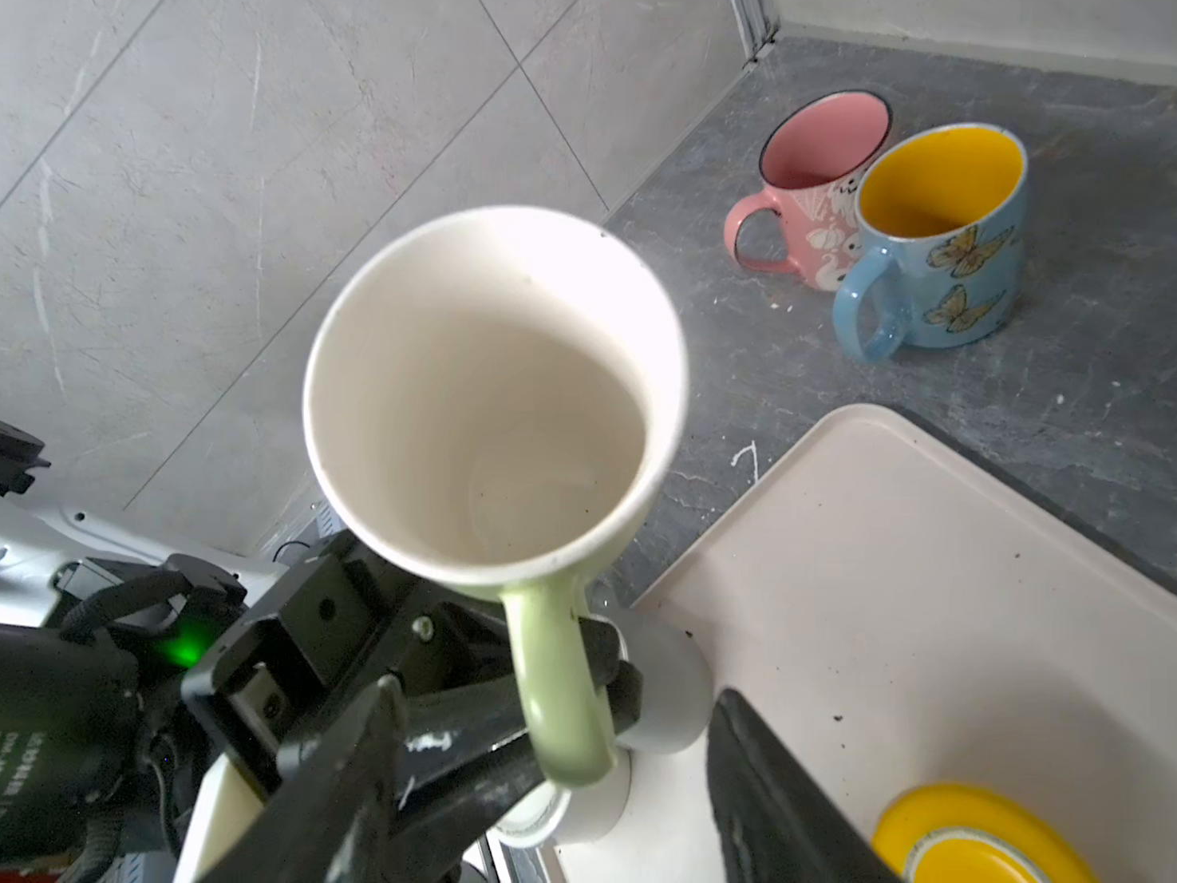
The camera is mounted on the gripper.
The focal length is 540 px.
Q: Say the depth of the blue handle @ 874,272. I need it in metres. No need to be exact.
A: 0.33 metres.
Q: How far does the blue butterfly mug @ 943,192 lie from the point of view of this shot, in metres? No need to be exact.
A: 0.36 metres.
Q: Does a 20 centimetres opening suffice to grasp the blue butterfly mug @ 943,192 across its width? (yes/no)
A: Yes.
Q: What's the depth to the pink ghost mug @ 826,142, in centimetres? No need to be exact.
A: 41 centimetres.
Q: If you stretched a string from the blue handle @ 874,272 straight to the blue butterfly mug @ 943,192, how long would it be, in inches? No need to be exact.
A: 4 inches.
